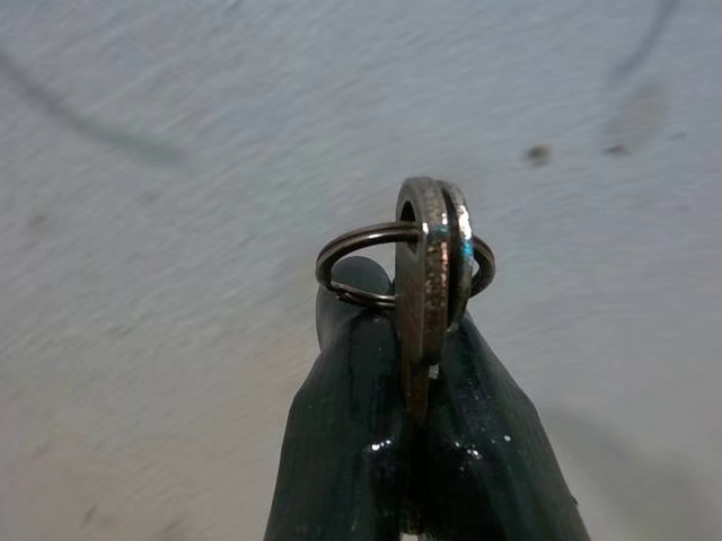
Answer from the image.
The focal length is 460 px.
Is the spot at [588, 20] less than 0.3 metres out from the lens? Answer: Yes.
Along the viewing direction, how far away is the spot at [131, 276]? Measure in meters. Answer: 0.150 metres.
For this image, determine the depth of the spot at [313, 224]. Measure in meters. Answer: 0.158 metres.
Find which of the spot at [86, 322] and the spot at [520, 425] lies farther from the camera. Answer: The spot at [86, 322].
